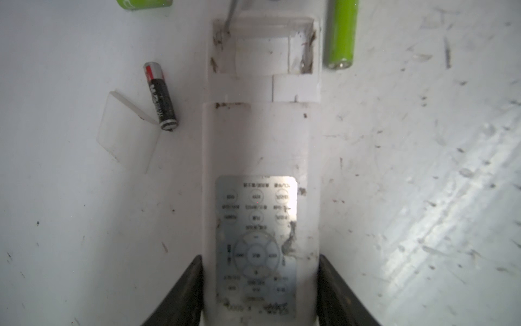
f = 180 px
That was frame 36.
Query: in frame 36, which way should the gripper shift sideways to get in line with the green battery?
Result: right
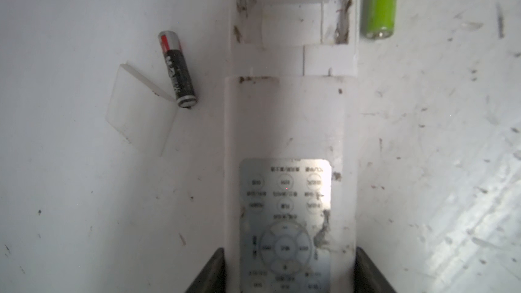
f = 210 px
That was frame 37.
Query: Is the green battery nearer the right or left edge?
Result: right
